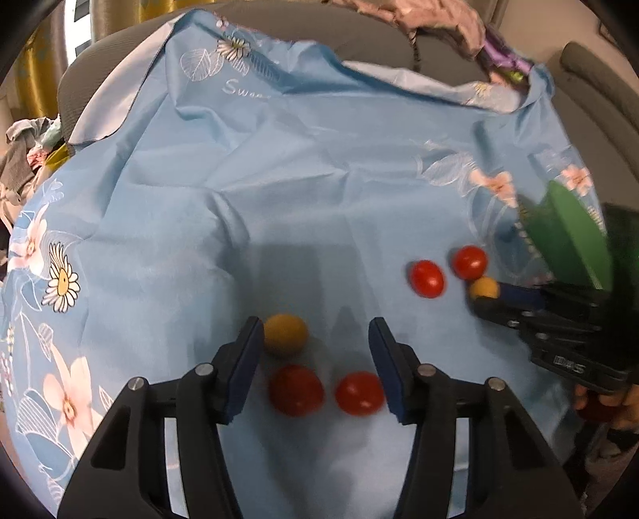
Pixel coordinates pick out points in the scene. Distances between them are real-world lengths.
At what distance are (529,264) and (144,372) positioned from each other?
0.34m

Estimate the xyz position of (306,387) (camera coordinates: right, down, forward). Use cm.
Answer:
(-0.7, 6.5, 11.4)

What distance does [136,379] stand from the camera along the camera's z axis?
61 millimetres

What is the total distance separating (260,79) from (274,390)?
44.3cm

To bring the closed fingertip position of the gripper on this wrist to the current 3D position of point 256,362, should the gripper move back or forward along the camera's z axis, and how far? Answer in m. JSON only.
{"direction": "back", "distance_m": 0.033}

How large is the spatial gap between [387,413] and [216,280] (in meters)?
0.13

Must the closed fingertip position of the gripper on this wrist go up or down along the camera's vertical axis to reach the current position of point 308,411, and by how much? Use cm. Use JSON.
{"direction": "down", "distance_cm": 4.4}

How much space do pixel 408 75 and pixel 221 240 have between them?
0.51 m

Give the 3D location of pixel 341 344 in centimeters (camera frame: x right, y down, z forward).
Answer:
(1.4, 5.3, 15.0)

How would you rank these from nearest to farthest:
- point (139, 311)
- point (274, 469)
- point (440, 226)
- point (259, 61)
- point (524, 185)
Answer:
point (274, 469)
point (139, 311)
point (440, 226)
point (259, 61)
point (524, 185)

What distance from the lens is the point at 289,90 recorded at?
354 mm

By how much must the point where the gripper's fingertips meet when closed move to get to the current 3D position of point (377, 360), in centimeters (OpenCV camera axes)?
(2.5, 0.8, -3.3)

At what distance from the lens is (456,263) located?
7.30 inches

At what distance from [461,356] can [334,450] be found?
11.3 cm

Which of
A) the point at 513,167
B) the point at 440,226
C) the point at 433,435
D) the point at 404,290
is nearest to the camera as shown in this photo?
the point at 433,435

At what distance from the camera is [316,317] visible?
0.16 metres

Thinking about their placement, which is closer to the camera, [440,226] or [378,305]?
[378,305]

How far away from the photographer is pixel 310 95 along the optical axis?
35.9 cm

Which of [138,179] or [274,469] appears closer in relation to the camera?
[274,469]

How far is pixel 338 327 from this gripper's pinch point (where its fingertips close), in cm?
2.9

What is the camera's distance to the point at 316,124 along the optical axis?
282 millimetres

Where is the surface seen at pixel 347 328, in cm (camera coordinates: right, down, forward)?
(1.8, 4.4, 15.6)

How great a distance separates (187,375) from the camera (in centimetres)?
6.7

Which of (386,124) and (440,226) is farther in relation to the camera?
(386,124)

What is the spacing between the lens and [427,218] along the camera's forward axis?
0.22m

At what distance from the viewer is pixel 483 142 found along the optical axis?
337 mm

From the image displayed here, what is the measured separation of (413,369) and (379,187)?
174mm
